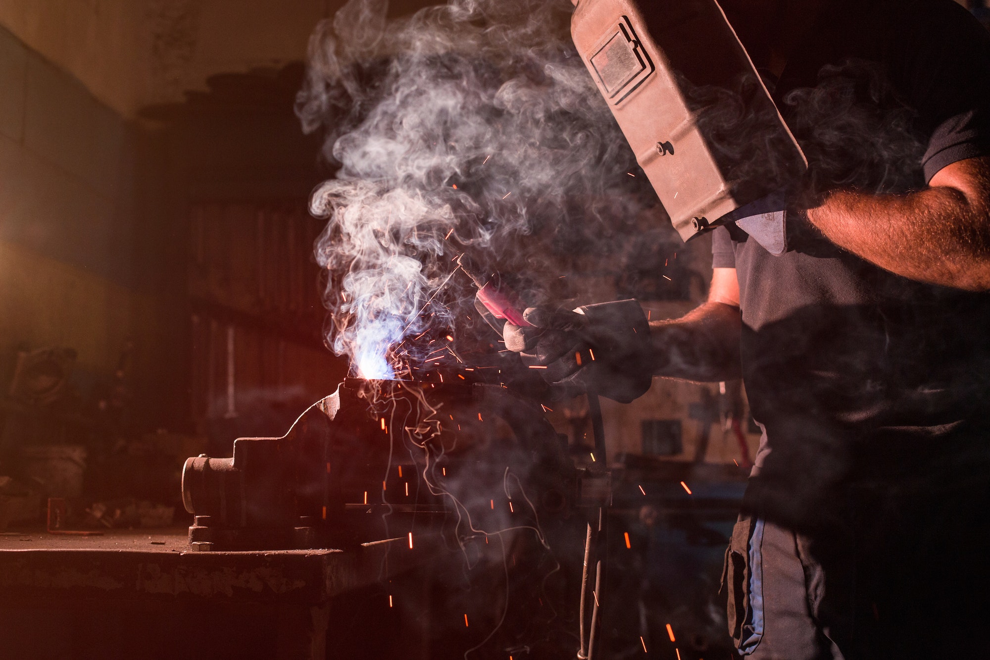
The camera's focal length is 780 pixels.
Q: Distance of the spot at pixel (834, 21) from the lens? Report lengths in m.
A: Approximately 1.003 m.
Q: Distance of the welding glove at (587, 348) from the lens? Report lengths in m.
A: Approximately 1.155 m.
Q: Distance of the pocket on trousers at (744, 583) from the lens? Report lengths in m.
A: Approximately 1.049 m.
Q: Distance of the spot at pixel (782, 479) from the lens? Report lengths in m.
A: Approximately 1.019 m.
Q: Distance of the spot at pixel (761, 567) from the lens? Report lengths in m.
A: Approximately 1.026 m.
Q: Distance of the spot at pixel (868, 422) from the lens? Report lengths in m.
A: Approximately 0.950 m.
